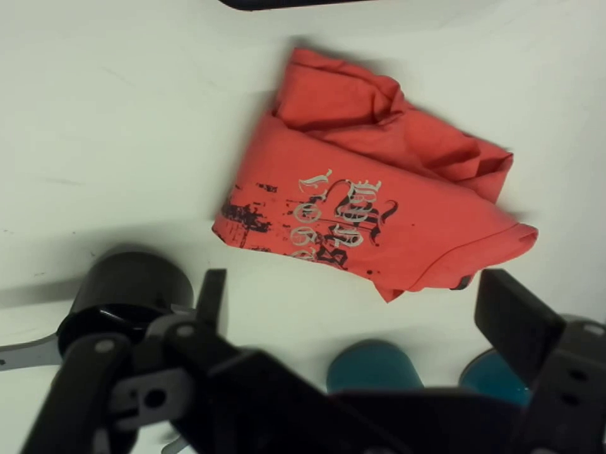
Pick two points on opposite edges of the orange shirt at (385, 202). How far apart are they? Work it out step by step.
True size ≈ 15.6 cm
Edge pixels: (358, 275), (420, 111)
Size in pixels = √((420 − 358)² + (275 − 111)²) = 175 px
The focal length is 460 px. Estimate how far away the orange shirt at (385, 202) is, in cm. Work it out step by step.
Depth = focal length × true size ÷ size in pixels = 460 × 15.6 ÷ 175 = 41.0 cm
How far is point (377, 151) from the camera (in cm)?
37.9
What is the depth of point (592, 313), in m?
0.57
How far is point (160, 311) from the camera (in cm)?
38.4
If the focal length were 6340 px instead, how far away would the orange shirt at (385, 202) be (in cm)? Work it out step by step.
Depth = focal length × true size ÷ size in pixels = 6340 × 15.6 ÷ 175 = 565.2 cm
